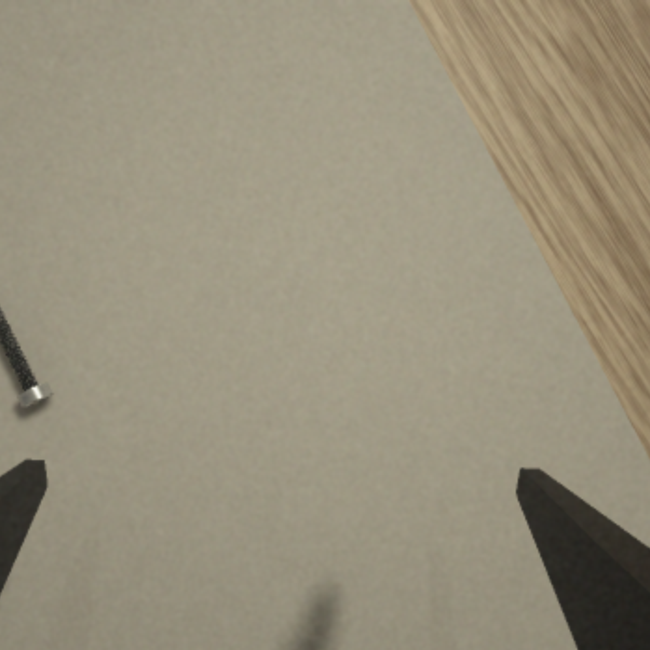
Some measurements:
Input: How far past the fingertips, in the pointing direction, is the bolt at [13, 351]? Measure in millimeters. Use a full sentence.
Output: The approach-axis offset between the TCP and the bolt at [13, 351] is 56 millimeters.
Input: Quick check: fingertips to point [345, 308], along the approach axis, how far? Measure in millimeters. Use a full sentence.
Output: Along the tool axis, point [345, 308] sits beyond the tool tip by 88 millimeters.
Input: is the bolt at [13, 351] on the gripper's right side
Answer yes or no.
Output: No.
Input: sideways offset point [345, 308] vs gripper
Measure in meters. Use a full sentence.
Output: Lining my fingers up with point [345, 308] takes a sideways move of 0.021 meters to the right.
